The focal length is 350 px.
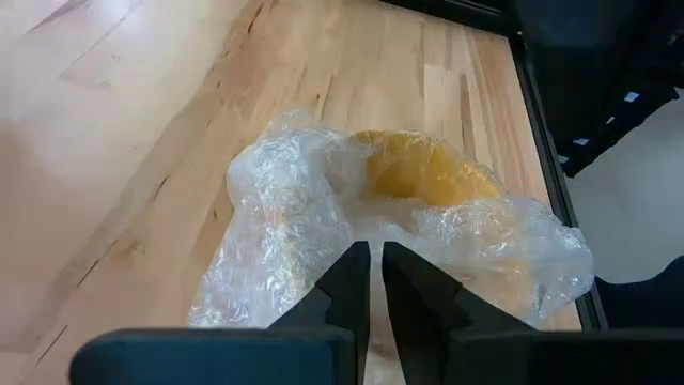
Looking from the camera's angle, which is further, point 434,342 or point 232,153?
point 232,153

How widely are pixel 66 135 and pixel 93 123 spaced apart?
0.015 meters

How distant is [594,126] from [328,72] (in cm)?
44.5

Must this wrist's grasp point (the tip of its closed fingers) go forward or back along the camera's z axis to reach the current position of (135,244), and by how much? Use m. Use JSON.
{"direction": "forward", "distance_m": 0.067}

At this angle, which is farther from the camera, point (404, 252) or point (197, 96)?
point (197, 96)

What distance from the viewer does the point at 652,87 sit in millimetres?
447

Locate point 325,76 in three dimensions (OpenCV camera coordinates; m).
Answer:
(-0.015, -0.094, 0.272)

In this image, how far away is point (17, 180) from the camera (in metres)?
0.182

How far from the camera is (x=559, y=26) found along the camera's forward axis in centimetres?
41.1

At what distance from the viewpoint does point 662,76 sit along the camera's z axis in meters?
0.434

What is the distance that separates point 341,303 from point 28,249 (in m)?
0.182

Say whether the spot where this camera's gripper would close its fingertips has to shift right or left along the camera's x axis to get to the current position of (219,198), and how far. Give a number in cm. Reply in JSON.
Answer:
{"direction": "left", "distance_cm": 8.2}

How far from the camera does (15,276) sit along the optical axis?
15.8 cm

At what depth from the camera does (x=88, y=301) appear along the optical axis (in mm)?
159

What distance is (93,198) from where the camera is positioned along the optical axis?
0.607ft

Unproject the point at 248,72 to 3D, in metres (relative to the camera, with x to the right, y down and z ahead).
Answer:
(-0.072, -0.093, 0.258)

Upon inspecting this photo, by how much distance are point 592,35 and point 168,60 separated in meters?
0.466

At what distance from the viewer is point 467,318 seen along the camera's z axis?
0.061 m

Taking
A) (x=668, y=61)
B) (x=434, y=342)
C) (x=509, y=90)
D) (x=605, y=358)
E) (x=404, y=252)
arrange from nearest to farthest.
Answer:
(x=605, y=358), (x=434, y=342), (x=404, y=252), (x=509, y=90), (x=668, y=61)

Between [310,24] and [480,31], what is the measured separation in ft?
0.585

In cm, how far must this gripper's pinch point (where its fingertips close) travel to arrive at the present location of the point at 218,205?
12.0

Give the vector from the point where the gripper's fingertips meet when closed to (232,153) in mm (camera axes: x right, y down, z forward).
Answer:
(-81, -46, 107)

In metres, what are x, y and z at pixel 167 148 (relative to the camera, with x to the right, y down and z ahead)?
(-0.108, -0.029, 0.210)

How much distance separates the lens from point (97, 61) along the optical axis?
0.770 feet

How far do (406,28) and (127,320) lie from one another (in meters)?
0.322

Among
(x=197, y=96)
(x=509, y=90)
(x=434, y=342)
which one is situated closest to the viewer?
(x=434, y=342)

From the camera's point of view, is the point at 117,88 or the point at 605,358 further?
the point at 117,88
